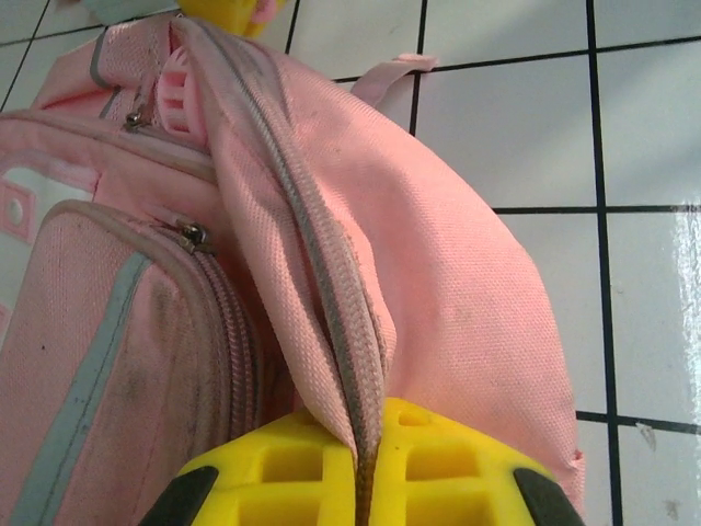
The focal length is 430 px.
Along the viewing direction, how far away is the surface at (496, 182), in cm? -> 23.7 cm
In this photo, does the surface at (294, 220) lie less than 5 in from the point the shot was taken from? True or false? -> true
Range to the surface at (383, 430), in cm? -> 7.6 cm
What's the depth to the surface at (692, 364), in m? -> 0.184 m
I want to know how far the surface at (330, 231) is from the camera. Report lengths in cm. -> 8.2 cm
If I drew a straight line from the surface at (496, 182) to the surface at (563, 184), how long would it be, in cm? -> 3.3 cm
